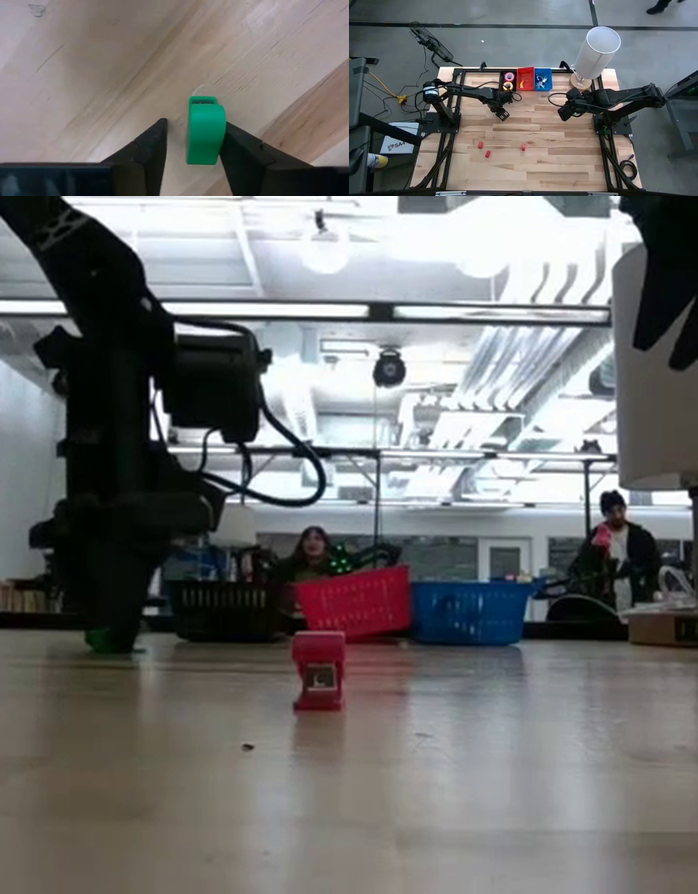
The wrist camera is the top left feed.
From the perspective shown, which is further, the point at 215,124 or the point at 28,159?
the point at 28,159

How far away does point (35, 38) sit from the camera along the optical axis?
0.288 ft

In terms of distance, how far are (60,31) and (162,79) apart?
5.6cm

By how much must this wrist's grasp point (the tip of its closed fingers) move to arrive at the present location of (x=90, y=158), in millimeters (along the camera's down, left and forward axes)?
(18, 64, 1)

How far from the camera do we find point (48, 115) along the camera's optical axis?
100mm

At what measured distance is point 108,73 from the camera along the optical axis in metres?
0.094

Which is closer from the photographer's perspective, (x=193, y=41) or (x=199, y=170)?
(x=193, y=41)

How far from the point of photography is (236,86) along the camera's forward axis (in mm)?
98

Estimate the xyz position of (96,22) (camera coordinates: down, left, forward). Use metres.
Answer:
(-0.038, 0.039, 0.086)

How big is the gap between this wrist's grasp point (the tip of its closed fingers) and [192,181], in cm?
3.6

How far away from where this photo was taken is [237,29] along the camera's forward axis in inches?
3.50

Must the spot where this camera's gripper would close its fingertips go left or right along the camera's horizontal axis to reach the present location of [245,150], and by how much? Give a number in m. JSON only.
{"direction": "right", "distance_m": 0.017}

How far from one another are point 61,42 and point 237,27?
0.294 feet

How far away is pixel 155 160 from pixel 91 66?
5.9 centimetres

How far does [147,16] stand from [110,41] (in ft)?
0.074

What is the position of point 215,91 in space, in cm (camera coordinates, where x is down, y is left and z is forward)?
(-0.4, -2.2, 9.9)

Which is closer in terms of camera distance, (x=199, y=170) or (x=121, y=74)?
(x=121, y=74)

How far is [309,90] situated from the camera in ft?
0.327

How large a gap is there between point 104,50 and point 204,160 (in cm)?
7.7

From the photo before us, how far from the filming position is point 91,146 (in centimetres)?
10.7

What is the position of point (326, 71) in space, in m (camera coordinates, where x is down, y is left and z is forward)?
(-0.016, -0.083, 0.097)

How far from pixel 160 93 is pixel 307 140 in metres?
0.096

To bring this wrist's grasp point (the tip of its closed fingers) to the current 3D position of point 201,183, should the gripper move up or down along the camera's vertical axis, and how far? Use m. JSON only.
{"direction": "down", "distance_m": 0.037}

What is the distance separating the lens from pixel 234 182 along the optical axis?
0.080m

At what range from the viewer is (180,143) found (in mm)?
108
